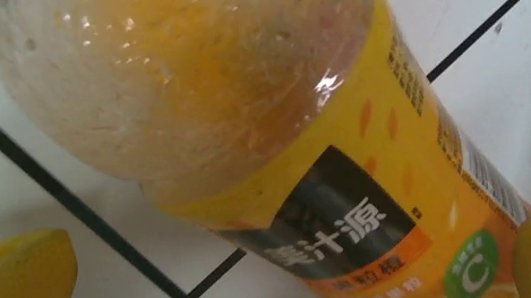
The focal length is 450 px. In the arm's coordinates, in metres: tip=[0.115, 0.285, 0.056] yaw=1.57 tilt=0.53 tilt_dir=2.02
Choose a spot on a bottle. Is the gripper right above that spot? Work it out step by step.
Bottle: pixel (335, 184)
Where the gripper would land: (291, 249)
Error right in the image ≈ 0.002 m
Error up in the image ≈ 0.020 m
Image right, in the arm's axes = (cos(yaw), sin(yaw)) = (cos(1.57), sin(1.57)) = (0.001, 1.000)
Image up, in the arm's axes = (-sin(yaw), cos(yaw)) = (-1.000, 0.001)
Move = error right × image right + error up × image up = 0.002 × (0.001, 1.000) + 0.020 × (-1.000, 0.001) = (-0.020, 0.002) m
New position = tip + move = (0.115, 0.285) + (-0.020, 0.002) = (0.095, 0.287) m
Distance to move = √((-0.020)² + 0.002²) = 0.02010 m
Lined up (within 0.02 m)? 0.02010 ≥ 0.02, so no
